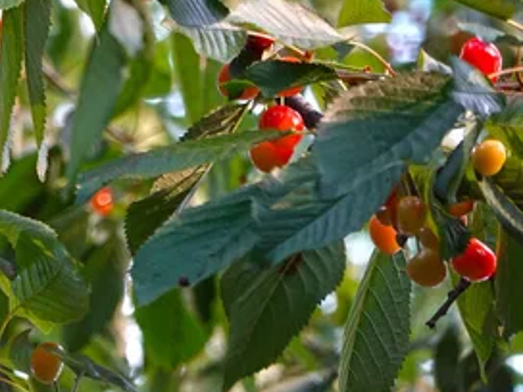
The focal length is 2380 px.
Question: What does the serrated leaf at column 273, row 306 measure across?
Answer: 4.0 cm.

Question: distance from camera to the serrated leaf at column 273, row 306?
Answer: 105.1 cm.

